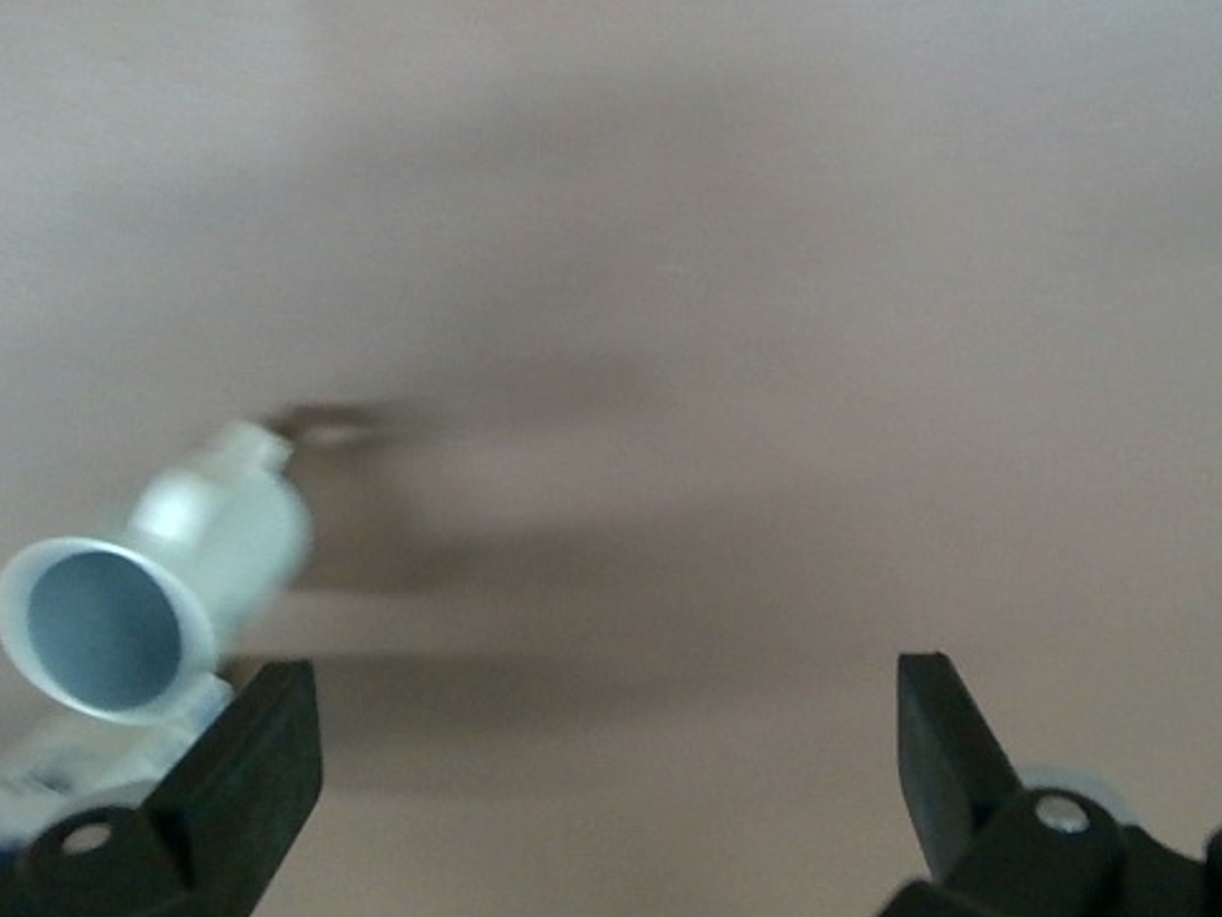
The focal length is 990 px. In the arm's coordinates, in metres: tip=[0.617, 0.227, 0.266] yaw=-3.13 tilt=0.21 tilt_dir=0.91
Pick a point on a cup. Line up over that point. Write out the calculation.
Cup: pixel (126, 604)
Going straight down, the gripper lands at: (729, 275)
Offset right in the image ≈ -0.250 m
Offset up in the image ≈ -0.128 m
Image right, in the arm's axes = (cos(yaw), sin(yaw)) = (cos(-3.13), sin(-3.13)) = (-1.000, -0.012)
Image up, in the arm's axes = (-sin(yaw), cos(yaw)) = (0.012, -1.000)
Move = offset right * image right + offset up * image up = -0.250 * (-1.000, -0.012) + (-0.128) * (0.012, -1.000) = (0.248, 0.131) m
Target = tip + move = (0.617, 0.227) + (0.248, 0.131) = (0.865, 0.358) m
Length of the move = sqrt(0.248^2 + 0.131^2) = 0.280 m
Lined up before moving (within 0.02 m)? 0.280 >= 0.02, so no
